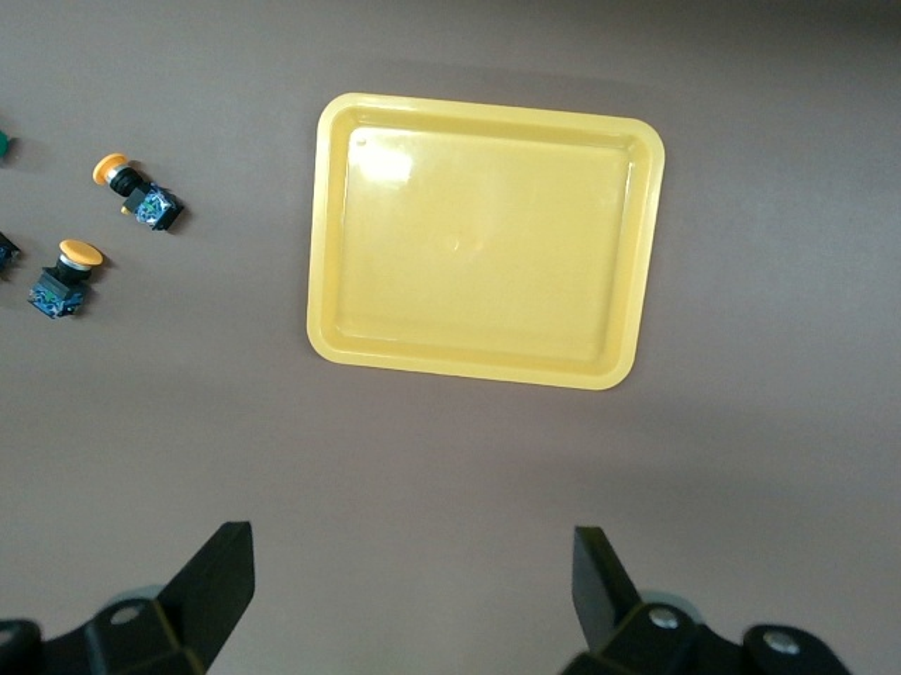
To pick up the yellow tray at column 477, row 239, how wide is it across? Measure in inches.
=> About 13.3 in, judging by the image.
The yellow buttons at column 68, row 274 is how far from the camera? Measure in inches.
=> I'd say 22.0 in.
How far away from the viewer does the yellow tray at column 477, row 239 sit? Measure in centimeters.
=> I'd estimate 56.2 cm.
